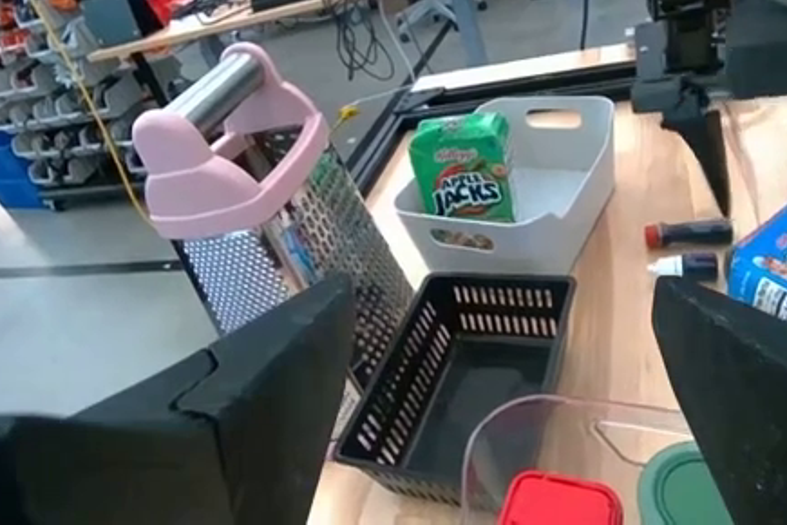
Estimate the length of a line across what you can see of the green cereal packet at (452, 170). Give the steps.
Physical span ≈ 7.7 cm
Opposite edges: (414, 174), (508, 166)
Span in pixels = √((508 − 414)² + (174 − 166)²) = 94 px
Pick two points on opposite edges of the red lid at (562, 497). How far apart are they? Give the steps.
Physical span ≈ 4.5 cm
Opposite edges: (507, 497), (616, 497)
Span in pixels = 616 − 507 = 109 px
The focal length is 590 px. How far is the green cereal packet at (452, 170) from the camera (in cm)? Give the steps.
Distance = focal length × physical span / span in pixels = 590 × 7.7 / 94 = 48.3 cm
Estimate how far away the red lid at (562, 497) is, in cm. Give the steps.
Distance = focal length × physical span / span in pixels = 590 × 4.5 / 109 = 24.4 cm
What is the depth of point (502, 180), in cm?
45.8
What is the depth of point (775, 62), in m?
0.29
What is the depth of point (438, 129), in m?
0.46
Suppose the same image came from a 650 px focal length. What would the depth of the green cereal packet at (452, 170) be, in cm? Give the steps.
Distance = focal length × physical span / span in pixels = 650 × 7.7 / 94 = 53.2 cm
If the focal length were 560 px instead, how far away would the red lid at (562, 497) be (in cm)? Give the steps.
Distance = focal length × physical span / span in pixels = 560 × 4.5 / 109 = 23.1 cm
